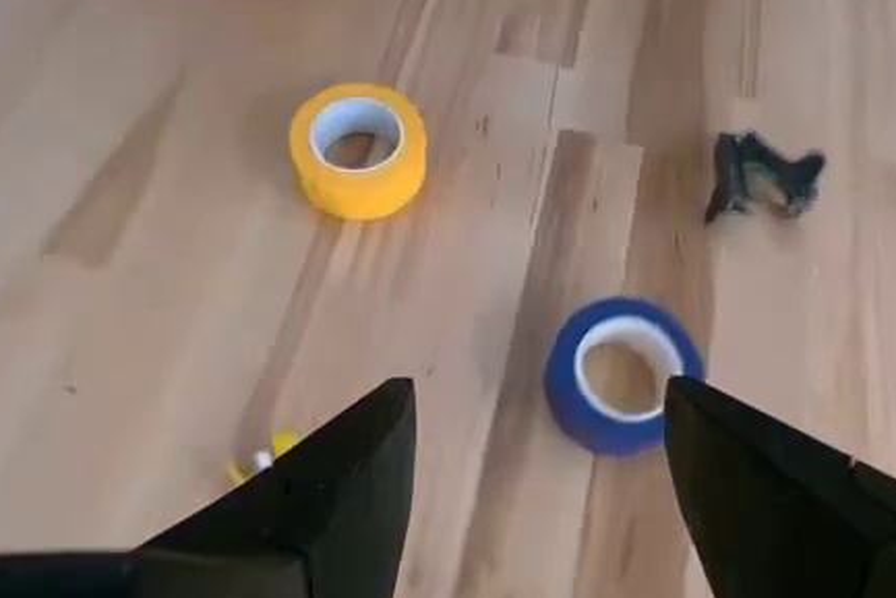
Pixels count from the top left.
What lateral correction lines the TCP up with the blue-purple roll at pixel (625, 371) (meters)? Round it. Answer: 0.05 meters to the right
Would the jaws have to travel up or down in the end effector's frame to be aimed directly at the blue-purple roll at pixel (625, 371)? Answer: down
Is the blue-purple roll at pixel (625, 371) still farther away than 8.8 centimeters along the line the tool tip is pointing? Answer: yep
